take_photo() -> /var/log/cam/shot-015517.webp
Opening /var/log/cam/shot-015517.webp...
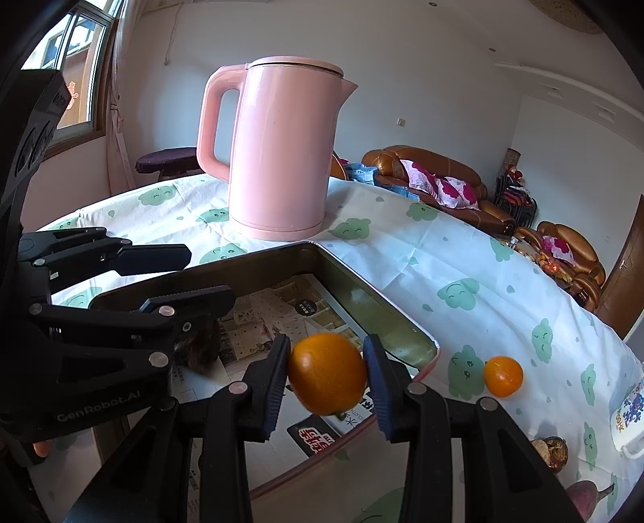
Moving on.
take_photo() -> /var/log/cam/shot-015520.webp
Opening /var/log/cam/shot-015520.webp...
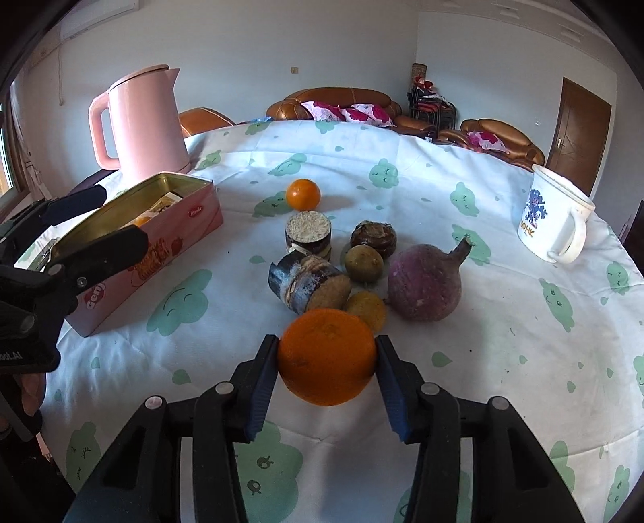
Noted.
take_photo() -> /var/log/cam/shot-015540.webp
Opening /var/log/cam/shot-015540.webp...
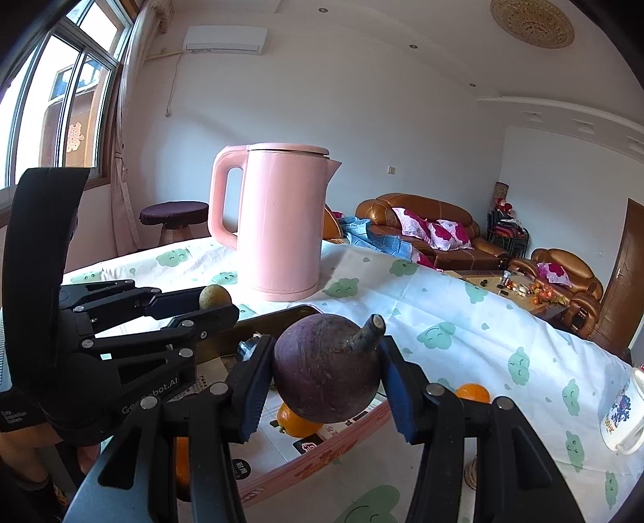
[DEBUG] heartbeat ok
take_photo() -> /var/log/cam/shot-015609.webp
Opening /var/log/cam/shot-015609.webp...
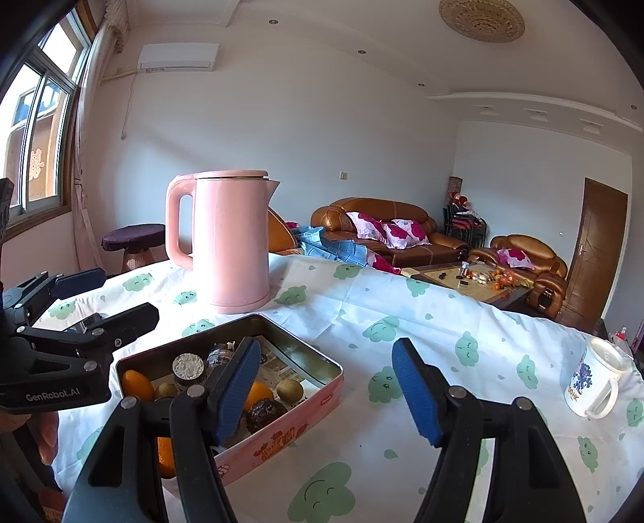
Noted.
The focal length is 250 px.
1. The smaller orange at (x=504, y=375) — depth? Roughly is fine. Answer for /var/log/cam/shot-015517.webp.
154 mm
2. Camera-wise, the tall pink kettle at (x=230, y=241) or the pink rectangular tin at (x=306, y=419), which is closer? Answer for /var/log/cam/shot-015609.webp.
the pink rectangular tin
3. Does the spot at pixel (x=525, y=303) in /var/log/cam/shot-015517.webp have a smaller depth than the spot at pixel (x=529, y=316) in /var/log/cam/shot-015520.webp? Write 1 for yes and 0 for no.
0
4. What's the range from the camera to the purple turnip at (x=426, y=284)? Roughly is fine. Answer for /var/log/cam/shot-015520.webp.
133 mm
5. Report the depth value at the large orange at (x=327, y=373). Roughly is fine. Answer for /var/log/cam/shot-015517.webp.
93 mm
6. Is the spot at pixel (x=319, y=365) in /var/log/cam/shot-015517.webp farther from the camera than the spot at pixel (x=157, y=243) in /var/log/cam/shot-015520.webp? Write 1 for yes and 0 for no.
0
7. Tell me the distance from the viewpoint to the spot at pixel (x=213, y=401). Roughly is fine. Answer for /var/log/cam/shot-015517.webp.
68 mm
